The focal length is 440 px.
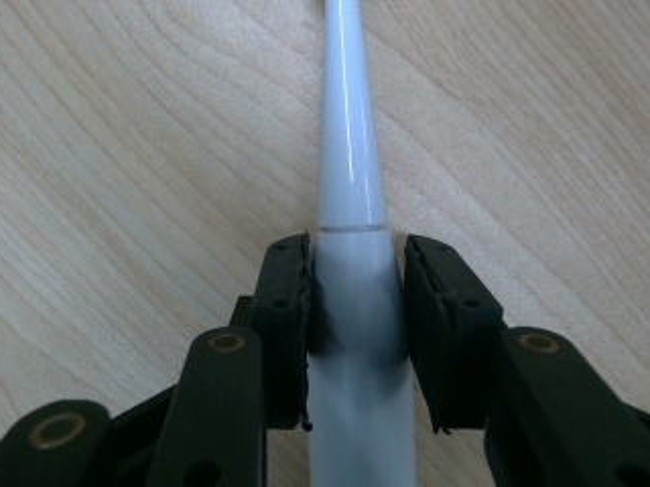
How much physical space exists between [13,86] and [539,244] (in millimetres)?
139

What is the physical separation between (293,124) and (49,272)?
0.241 feet

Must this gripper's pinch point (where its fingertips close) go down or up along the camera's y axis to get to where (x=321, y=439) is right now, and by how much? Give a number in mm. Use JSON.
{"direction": "down", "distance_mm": 30}

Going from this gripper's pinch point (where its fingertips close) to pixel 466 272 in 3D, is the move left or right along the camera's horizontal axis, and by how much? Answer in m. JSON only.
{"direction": "right", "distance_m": 0.017}

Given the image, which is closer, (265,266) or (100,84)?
(265,266)

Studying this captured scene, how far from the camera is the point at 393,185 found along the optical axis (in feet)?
0.365

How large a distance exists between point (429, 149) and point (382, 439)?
6.8 cm

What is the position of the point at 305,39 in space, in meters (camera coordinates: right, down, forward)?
(-0.005, -0.050, 0.108)

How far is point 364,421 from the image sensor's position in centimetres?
8.0

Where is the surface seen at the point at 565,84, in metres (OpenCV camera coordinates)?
(0.059, -0.039, 0.109)

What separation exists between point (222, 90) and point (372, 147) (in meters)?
0.047

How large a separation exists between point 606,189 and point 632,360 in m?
0.045

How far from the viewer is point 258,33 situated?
10.8 cm

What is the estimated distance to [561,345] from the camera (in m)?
0.066

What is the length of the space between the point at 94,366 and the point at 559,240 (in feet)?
0.408

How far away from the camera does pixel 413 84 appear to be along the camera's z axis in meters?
0.109

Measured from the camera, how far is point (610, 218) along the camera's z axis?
112mm

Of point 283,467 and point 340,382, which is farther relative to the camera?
point 283,467

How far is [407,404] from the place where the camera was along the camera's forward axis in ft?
0.278

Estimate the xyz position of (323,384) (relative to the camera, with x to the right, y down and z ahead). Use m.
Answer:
(0.000, 0.026, 0.083)

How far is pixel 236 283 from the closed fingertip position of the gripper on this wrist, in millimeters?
30

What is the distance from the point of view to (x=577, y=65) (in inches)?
4.27

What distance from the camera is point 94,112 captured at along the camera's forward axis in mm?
110

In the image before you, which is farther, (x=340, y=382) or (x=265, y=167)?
(x=265, y=167)

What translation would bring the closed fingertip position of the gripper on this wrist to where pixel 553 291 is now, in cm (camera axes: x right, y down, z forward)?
(5.1, 0.6, 0.1)
